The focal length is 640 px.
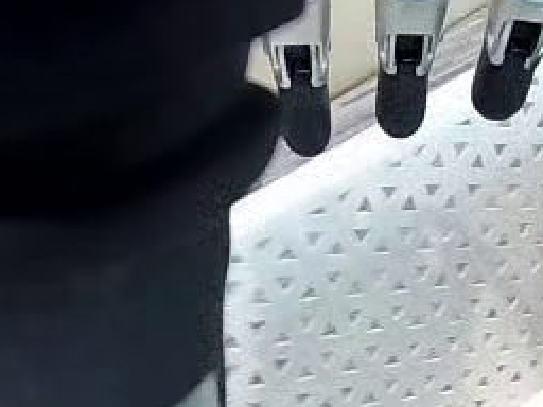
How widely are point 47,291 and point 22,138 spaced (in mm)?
13

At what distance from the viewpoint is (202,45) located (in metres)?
0.051

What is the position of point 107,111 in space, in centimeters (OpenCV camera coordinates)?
(-1.2, -0.7, 5.0)

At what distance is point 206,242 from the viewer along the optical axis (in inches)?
2.46

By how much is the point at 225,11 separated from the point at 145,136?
0.012 m

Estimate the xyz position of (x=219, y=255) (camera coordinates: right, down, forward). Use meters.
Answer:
(-0.005, 0.005, 0.068)

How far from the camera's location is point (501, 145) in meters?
0.191

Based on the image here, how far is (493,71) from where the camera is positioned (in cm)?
14.9

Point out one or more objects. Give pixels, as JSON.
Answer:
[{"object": "basket", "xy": [423, 314]}]

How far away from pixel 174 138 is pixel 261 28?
0.012 meters

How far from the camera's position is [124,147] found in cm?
5.2

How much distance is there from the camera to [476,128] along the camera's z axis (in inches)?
7.37

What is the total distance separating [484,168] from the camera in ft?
0.631

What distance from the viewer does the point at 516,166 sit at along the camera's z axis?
0.639ft

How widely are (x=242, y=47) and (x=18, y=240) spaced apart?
0.023 m
